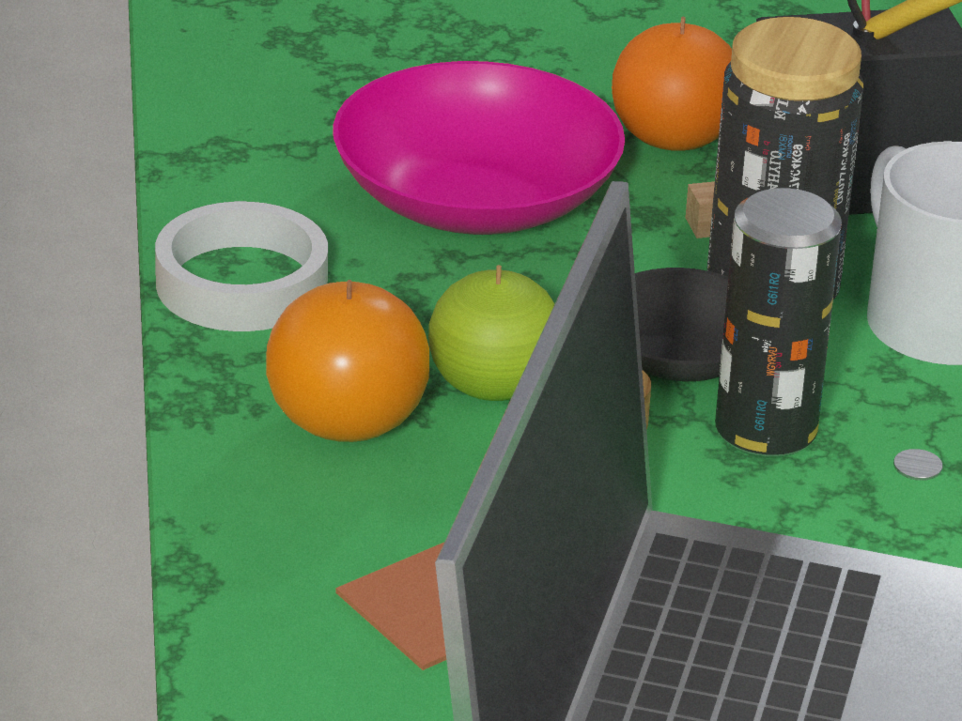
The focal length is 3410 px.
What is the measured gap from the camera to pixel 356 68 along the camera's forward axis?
2062 mm

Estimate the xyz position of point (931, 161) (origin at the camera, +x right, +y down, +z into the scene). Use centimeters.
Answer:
(24.3, -10.7, 184.2)

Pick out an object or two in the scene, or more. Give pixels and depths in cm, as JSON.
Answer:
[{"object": "coin", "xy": [918, 465], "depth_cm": 174.0}]

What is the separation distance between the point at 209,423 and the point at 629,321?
258 millimetres

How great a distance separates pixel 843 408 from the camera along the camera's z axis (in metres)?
1.782

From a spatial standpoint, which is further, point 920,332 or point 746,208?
point 920,332

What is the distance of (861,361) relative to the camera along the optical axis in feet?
5.969

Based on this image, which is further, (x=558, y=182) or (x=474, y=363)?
(x=558, y=182)

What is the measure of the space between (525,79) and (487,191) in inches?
3.24

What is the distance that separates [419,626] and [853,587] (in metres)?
0.209

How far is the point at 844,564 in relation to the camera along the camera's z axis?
1.652 metres

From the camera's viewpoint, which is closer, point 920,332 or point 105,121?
point 920,332

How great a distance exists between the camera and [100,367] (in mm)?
3169

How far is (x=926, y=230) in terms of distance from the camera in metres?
1.780

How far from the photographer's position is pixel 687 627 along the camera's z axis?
1605 mm

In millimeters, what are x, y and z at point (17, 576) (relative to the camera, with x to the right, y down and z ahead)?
(-394, 184, 2904)

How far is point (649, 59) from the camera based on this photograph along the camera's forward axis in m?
1.956

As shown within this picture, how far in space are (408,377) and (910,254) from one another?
0.931ft
